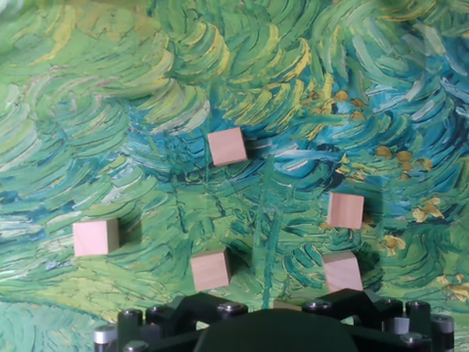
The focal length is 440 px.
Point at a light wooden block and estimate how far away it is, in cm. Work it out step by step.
Pixel: (343, 278)
Endpoints: (325, 275), (358, 270)
Size in pixels = sqrt((358 - 325)^2 + (275 - 270)^2) = 33 px
Physical size: about 3.0 cm
Depth = focal length * physical size / size in pixels = 440 * 3.0 / 33 = 40.0 cm
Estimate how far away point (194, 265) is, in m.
0.393
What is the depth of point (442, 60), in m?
0.427
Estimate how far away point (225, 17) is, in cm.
42.3
